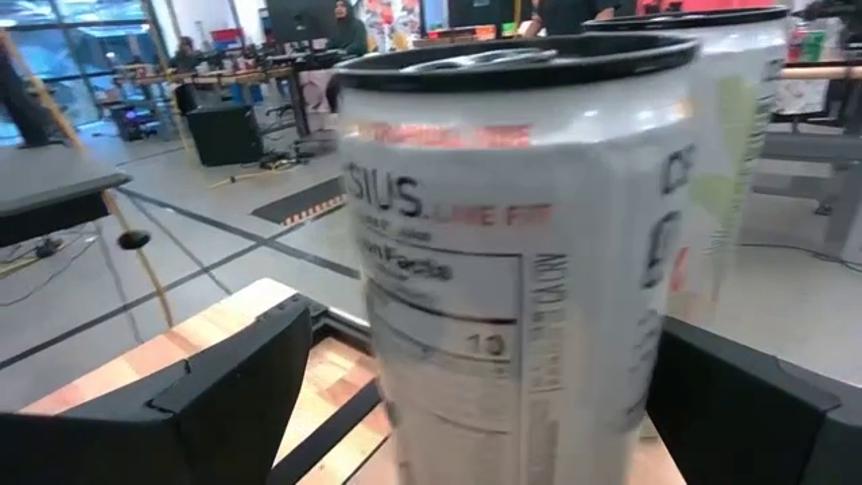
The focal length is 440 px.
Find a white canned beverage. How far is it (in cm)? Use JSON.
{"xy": [516, 147], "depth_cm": 4.9}
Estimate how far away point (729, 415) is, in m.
0.073
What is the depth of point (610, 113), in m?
0.049
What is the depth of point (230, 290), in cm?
223.6
